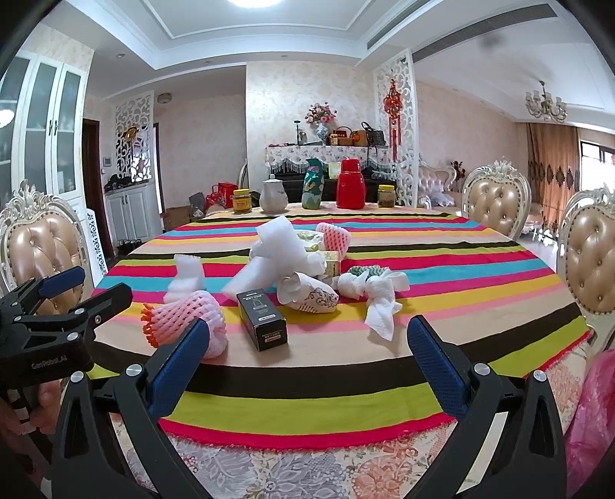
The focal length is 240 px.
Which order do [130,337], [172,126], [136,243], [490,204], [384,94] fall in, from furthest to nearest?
[172,126] → [136,243] → [384,94] → [490,204] → [130,337]

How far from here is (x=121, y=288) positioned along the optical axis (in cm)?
12.2

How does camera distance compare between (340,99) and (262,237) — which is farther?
(340,99)

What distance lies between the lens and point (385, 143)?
9.005ft

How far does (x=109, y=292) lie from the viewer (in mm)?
112

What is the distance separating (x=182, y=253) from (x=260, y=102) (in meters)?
2.813

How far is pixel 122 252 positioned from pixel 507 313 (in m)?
4.096

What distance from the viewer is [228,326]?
30.5 centimetres

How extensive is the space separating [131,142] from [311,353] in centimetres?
404.5

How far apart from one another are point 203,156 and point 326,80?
2.329m

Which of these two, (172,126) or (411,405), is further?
(172,126)

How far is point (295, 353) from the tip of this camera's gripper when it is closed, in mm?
153

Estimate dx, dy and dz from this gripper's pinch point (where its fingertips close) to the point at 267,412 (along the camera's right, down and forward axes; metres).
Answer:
(-0.040, 0.109, 0.050)

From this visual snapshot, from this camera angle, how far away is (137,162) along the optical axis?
2.717 metres

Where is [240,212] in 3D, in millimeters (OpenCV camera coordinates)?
(-323, -193, 1060)

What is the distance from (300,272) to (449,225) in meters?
0.719

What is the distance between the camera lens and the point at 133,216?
271.2 cm

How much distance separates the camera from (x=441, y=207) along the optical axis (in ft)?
8.924

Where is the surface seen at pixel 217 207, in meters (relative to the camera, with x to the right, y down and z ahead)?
(-1.256, -0.626, 3.011)

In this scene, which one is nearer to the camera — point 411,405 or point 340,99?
point 411,405

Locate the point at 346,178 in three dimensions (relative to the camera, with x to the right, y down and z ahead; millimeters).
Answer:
(169, -346, 1044)

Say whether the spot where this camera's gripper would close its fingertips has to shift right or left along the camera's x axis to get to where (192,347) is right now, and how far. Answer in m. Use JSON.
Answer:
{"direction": "left", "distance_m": 0.056}

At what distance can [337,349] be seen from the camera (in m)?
0.264

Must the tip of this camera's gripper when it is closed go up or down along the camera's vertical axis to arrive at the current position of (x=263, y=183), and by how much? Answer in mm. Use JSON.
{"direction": "up", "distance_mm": 341}

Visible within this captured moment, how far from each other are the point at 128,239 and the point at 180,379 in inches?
150.66

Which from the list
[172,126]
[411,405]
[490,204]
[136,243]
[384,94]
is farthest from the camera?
[172,126]

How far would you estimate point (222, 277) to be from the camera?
1.478 ft
